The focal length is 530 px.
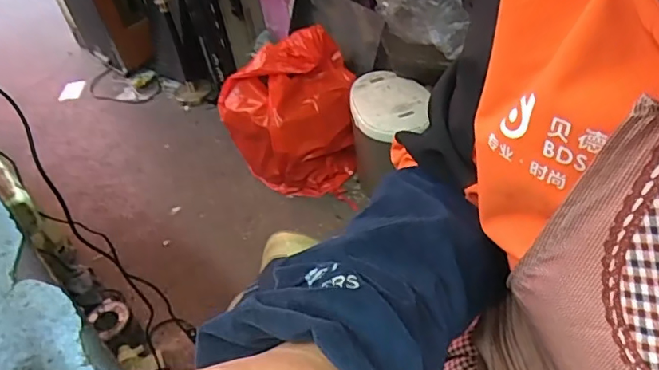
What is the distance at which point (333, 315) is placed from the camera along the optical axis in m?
0.241

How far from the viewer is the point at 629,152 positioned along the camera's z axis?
0.197 m

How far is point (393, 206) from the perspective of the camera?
0.347 m

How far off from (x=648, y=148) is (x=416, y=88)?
1.251m

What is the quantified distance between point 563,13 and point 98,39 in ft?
7.768

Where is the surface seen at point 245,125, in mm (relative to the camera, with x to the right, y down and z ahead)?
(-241, -170, 1519)

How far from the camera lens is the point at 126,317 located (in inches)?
50.12

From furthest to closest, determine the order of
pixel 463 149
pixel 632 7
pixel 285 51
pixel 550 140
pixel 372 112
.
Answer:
1. pixel 285 51
2. pixel 372 112
3. pixel 463 149
4. pixel 550 140
5. pixel 632 7

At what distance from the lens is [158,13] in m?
2.039

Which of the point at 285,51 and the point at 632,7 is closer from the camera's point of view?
the point at 632,7

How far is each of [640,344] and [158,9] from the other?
82.71 inches

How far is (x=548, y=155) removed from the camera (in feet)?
0.756

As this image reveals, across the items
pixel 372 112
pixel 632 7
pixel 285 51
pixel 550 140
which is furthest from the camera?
pixel 285 51

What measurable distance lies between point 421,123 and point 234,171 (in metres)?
0.720

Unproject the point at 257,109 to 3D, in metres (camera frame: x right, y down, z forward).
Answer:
(-0.201, -0.210, 1.475)

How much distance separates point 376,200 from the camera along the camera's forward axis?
363mm

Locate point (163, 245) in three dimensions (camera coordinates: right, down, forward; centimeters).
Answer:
(-49.2, 17.8, 156.8)

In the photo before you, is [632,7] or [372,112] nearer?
[632,7]

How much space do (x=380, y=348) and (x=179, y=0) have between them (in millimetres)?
1951

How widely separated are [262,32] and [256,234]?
93.3cm

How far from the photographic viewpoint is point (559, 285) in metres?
0.241

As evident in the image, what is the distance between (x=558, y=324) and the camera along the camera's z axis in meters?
0.247

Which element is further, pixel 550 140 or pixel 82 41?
pixel 82 41
